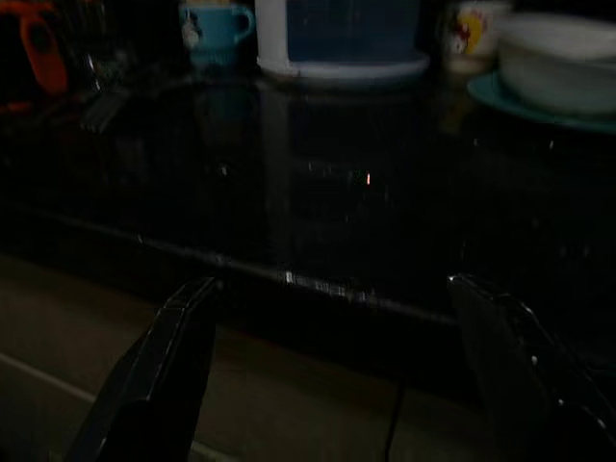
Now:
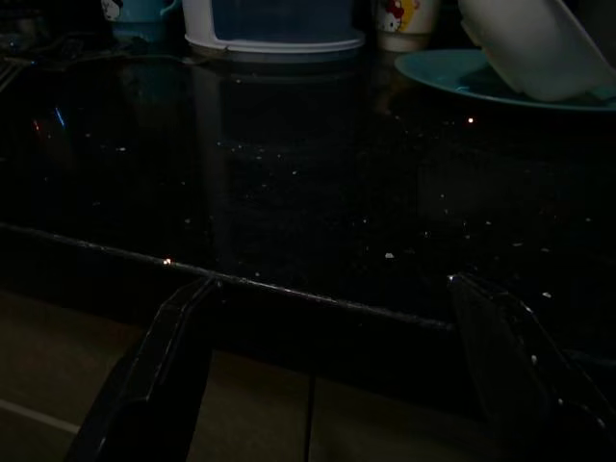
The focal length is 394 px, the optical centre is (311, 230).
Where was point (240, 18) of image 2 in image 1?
[310, 44]
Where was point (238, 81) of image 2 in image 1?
[306, 103]
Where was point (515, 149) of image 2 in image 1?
[595, 175]
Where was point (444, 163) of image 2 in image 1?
[522, 188]
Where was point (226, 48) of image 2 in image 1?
[298, 73]
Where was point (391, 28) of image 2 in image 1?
[457, 50]
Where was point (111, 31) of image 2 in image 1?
[189, 57]
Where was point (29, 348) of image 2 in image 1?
[123, 346]
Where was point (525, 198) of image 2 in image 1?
[611, 226]
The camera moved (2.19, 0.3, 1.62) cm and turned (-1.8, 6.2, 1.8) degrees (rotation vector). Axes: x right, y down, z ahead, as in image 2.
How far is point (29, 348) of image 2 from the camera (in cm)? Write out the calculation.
In image 1: (123, 346)
Lens distortion: small
Without the rotation = (123, 346) rotated by (1.8, -6.2, -1.8) degrees = (74, 346)
Shift in x = 74 - 29 = 45 px
Pixels from centre = 74 - 311 = -237 px
Depth = (focal length * move right - pixels from centre * move ahead) / shift = (394 * 2.19 - (-237) * 1.62) / 45 = (862.86 - (-383.94)) / 45 = 1246.8 / 45 = 27.7 cm
